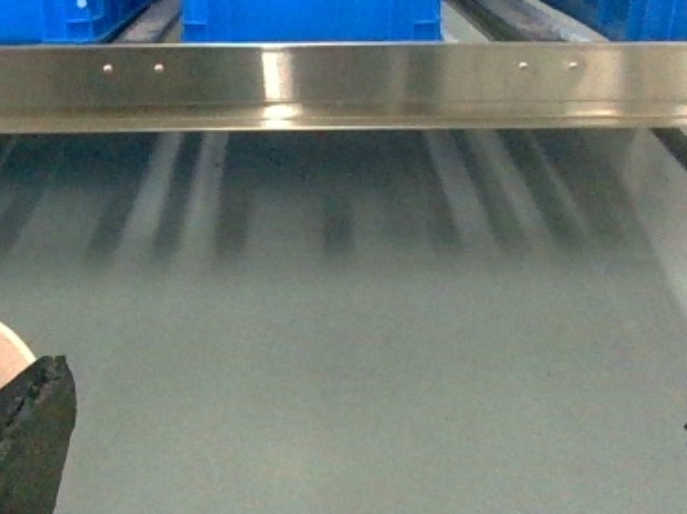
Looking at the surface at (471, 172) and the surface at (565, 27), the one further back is the surface at (471, 172).
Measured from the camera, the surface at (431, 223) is 120 cm away.
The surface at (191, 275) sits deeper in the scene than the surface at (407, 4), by 21 cm.
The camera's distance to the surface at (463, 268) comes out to 110 cm.
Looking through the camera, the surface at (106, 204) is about 122 cm away.
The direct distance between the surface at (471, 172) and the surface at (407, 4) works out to 52 cm.
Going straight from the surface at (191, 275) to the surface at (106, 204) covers 26 cm.
